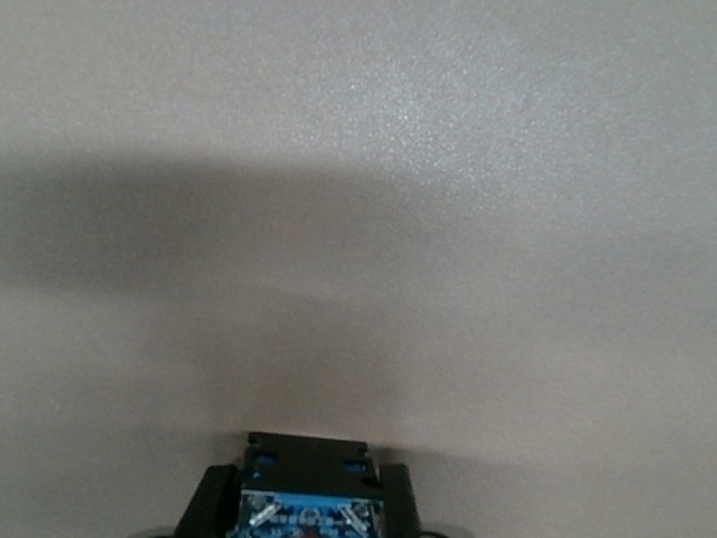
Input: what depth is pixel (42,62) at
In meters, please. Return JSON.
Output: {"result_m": 0.134}
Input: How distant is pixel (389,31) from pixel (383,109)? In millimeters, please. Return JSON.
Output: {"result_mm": 17}
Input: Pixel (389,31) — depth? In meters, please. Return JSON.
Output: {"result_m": 0.139}
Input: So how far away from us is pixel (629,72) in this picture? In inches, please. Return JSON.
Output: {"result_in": 5.7}
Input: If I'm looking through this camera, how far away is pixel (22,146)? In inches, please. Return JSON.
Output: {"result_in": 5.4}
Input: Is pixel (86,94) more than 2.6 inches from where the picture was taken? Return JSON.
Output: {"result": true}
